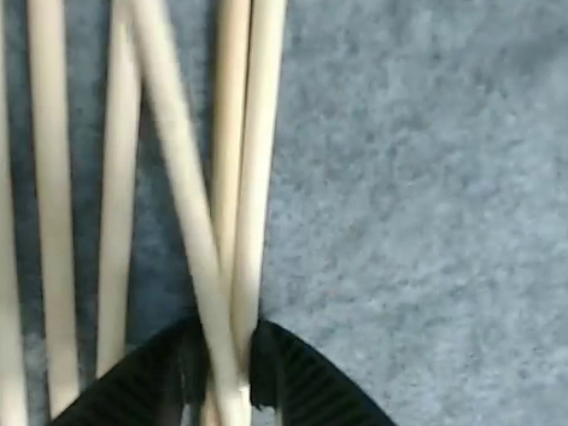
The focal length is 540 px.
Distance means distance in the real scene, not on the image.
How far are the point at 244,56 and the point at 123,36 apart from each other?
0.025m

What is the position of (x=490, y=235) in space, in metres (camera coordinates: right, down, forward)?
(0.052, 0.006, 0.141)

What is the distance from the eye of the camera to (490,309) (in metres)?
0.146

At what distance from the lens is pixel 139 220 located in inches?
5.00

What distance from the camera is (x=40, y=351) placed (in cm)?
13.1

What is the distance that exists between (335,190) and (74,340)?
73 millimetres

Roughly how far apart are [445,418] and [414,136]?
80 mm

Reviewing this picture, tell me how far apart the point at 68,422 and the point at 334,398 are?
0.154 ft

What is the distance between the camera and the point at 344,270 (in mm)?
137

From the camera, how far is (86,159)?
0.397ft

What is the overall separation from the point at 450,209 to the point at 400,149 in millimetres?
21

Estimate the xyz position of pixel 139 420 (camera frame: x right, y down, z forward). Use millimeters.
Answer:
(-25, 36, 93)

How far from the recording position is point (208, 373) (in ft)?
0.411

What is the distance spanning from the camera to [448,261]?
0.141 metres

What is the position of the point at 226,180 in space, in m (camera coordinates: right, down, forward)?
(-0.013, -0.007, 0.123)

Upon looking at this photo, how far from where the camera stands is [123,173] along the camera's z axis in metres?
0.119

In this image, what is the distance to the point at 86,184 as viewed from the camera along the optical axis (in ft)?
0.401

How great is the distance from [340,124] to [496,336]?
0.072 metres
